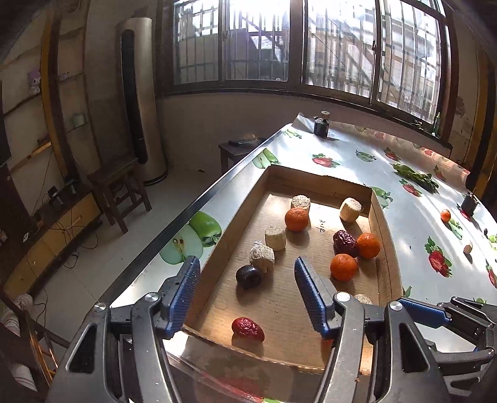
If fog creeps into the image from the top edge, which of the stool near x=114, y=170 or the red date near x=247, y=327 is swallowed first?
the stool

Scanning this image left to right, as in English, would you reach the shallow cardboard tray near x=377, y=217 after or before the centre?
after

A laser rangefinder at the camera fires one pulse that strikes both the dark plum near x=247, y=275 and the stool near x=114, y=170. Does the reflection off the dark plum near x=247, y=275 come back earlier?
yes

A time-of-flight sensor at the camera times light round trips. Which gives the shorter round trip: the red date near x=247, y=327 or the stool near x=114, y=170?
the red date

When the dark date near x=344, y=242 is dragged toward the photo's centre, which side of it leads, right or left?
left

